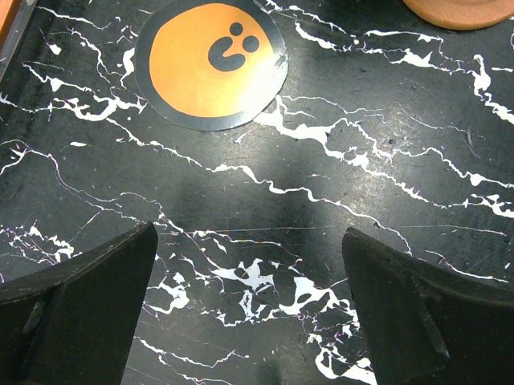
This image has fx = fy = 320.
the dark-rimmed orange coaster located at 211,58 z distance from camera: 18.7 centimeters
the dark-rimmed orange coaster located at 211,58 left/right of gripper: left
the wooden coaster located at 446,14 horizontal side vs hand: right
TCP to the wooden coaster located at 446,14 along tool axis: 10.4 centimeters
